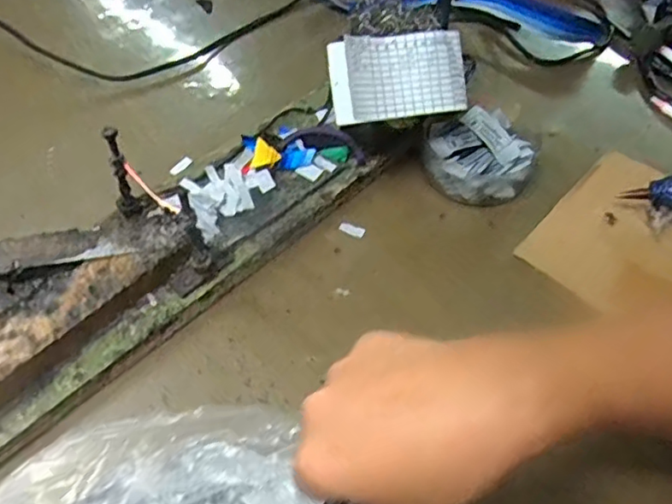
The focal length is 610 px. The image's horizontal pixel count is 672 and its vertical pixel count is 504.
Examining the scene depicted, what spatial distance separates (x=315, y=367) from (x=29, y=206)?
272mm

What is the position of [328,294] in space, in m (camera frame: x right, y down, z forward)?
(-0.005, 0.031, 0.453)

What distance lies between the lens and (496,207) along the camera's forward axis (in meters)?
0.505

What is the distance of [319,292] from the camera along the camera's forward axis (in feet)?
1.488

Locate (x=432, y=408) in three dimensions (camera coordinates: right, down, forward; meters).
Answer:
(0.036, 0.059, 0.229)

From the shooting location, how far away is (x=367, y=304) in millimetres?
449

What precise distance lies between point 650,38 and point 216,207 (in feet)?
1.632

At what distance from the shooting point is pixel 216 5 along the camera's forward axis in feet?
2.319

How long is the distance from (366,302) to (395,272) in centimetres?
3.9

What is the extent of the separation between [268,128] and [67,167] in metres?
0.174

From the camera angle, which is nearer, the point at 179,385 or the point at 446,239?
the point at 179,385

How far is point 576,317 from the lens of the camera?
447mm

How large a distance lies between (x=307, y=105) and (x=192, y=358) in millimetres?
255

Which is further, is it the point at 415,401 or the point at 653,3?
the point at 653,3

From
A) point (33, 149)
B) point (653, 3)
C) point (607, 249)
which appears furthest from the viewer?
point (653, 3)

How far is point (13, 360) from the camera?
0.367m

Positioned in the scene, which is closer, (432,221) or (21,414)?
(21,414)

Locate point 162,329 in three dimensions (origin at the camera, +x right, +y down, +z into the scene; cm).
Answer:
(-11.6, 5.2, 41.3)

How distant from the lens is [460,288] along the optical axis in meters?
0.467

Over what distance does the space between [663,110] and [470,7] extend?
22.9 centimetres

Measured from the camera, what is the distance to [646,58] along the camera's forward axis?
64.0 cm

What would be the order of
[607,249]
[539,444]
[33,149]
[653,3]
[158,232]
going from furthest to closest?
[653,3]
[33,149]
[607,249]
[158,232]
[539,444]

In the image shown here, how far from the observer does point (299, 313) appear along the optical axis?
0.441 m
